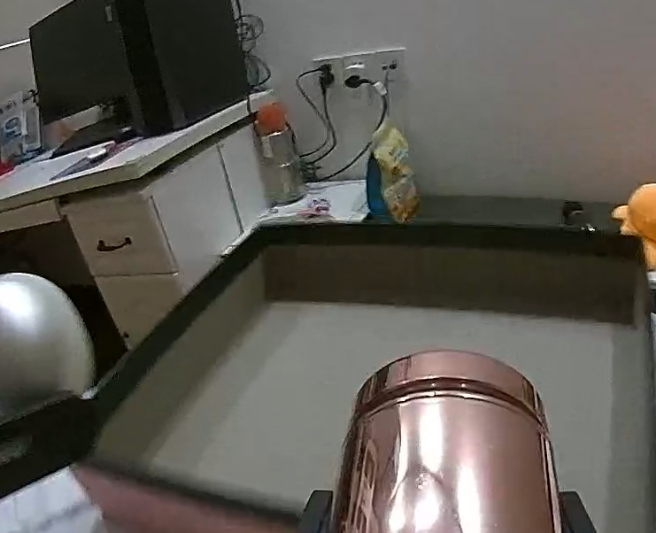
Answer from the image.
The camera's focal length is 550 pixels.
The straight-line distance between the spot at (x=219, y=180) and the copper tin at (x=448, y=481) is 1.229 m.
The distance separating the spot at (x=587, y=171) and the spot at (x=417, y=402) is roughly 1.249 m.
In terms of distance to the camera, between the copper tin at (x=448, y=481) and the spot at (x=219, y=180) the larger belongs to the spot at (x=219, y=180).
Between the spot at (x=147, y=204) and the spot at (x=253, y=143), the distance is 0.383 m.
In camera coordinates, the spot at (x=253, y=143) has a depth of 1.356 m.
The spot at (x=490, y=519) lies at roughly 0.074 m from the camera.
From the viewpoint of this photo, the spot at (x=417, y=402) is 0.097 m away.
